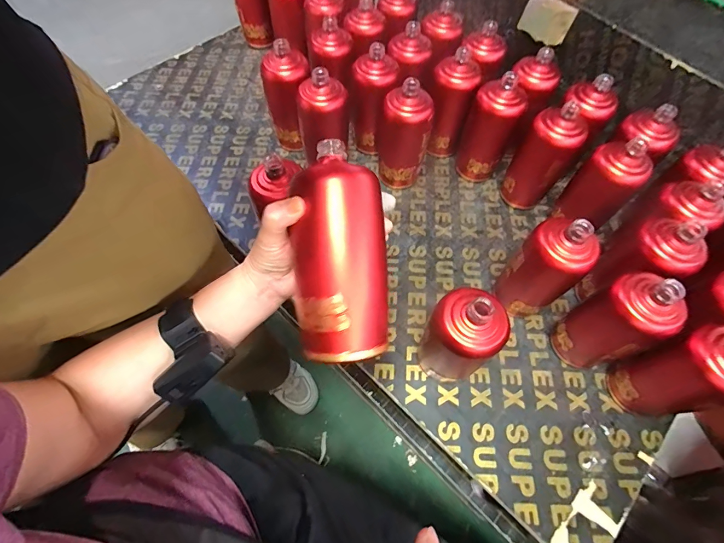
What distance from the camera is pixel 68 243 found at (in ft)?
0.842

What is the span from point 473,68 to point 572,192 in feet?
0.845

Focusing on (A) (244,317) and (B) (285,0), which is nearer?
(A) (244,317)

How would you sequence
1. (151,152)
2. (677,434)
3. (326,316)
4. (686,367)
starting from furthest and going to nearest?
1. (677,434)
2. (686,367)
3. (151,152)
4. (326,316)

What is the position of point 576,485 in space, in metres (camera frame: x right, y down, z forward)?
(0.273, 0.273, 0.459)

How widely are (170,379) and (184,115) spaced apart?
65.9 centimetres

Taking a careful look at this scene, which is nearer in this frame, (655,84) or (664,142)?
(664,142)

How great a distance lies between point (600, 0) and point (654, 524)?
4.546ft

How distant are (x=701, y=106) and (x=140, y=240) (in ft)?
3.454

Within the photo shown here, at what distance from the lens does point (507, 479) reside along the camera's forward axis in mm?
462

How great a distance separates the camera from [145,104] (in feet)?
2.550

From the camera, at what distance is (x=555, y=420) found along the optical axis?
19.46 inches

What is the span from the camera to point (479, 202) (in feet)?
2.206

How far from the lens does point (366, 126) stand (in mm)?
691

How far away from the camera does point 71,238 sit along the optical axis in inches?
10.15

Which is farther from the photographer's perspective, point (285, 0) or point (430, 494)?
point (430, 494)

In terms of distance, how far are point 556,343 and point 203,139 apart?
0.745 meters

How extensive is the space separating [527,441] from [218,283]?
1.445ft

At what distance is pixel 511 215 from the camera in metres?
0.661

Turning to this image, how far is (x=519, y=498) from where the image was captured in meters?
0.452

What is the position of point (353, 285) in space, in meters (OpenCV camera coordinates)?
(-0.008, 0.012, 0.321)

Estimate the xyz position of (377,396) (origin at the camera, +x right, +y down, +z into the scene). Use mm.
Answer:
(31, 243, 703)

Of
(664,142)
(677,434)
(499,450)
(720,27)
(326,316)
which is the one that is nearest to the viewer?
(326,316)
